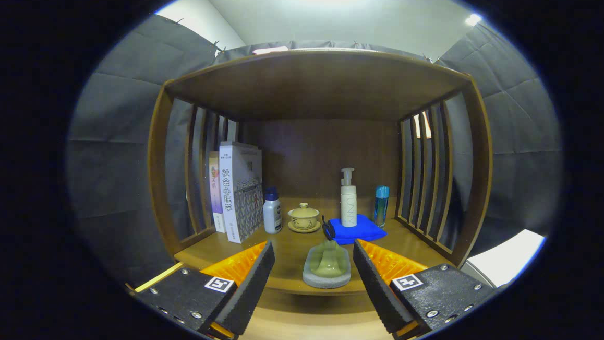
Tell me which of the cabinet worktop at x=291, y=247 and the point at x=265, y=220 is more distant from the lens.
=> The point at x=265, y=220.
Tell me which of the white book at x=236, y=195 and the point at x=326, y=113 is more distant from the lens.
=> The point at x=326, y=113.
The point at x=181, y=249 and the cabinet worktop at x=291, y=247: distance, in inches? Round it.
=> About 10 in.
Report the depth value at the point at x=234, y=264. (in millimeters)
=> About 100 mm.
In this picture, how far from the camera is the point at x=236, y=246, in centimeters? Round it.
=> About 32 cm.
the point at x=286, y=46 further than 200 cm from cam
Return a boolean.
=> False
